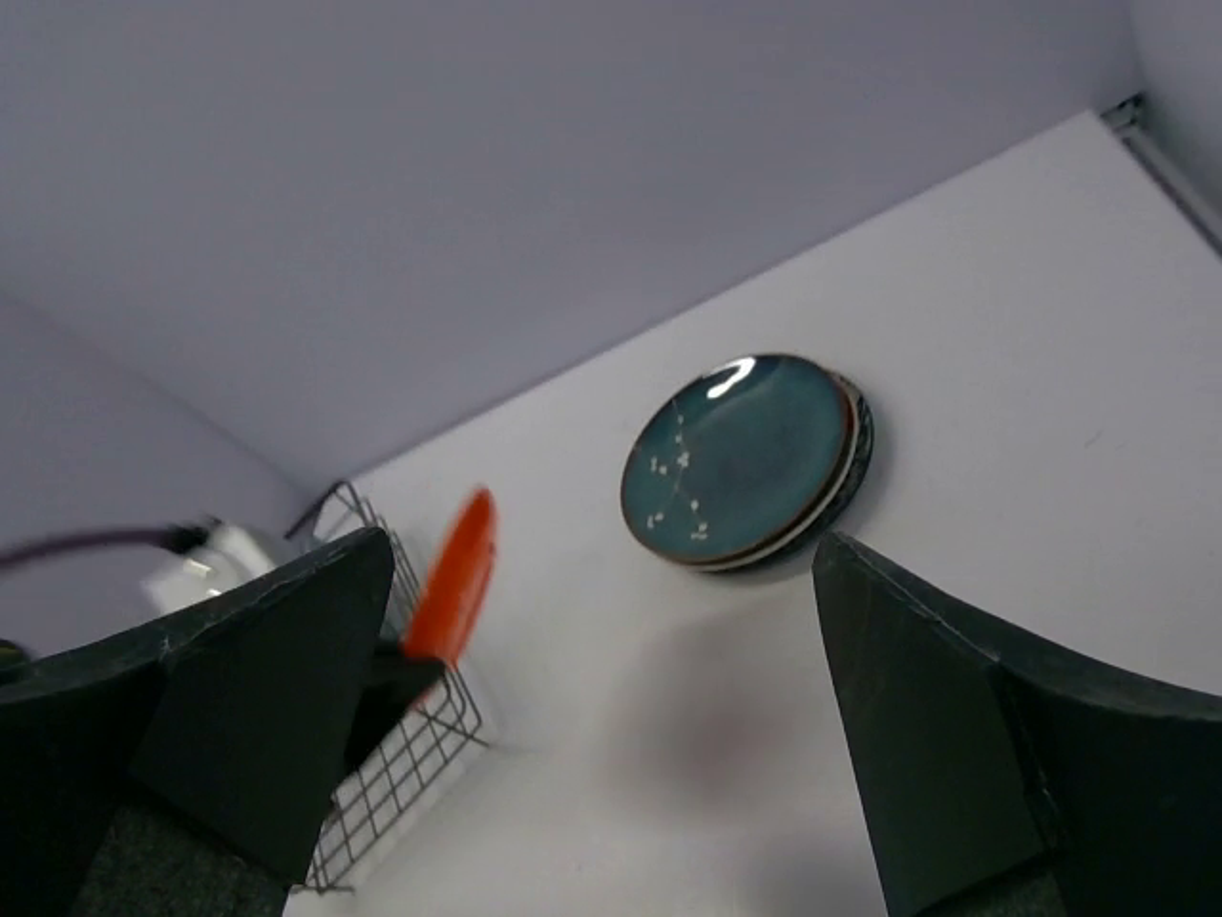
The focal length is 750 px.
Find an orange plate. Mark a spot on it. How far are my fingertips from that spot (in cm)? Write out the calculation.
Where the fingertips would meet: pixel (598, 549), depth ≈ 14.9 cm
Orange plate: pixel (461, 574), depth ≈ 45.6 cm
Forward = object depth − fingertip depth = 45.6 − 14.9 = 30.7 cm
Right of the fingertips ≈ -9.6 cm
Down from the fingertips ≈ 5.4 cm
Straight-line distance = √(forward² + right² + down²) = √(30.7² + (-9.6)² + 5.4²) = 32.6 cm
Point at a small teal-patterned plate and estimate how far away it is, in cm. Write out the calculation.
Pixel: (736, 457)
Edges: (646, 547), (821, 371)
Size in the image = √((821 − 646)² + (547 − 371)²) = 248 px
Real size ≈ 20.9 cm
Distance = focal length × real size ÷ size in the image = 750 × 20.9 ÷ 248 = 63.2 cm
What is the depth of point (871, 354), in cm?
67.7
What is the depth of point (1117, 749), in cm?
5.6
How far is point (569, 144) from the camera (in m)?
0.76
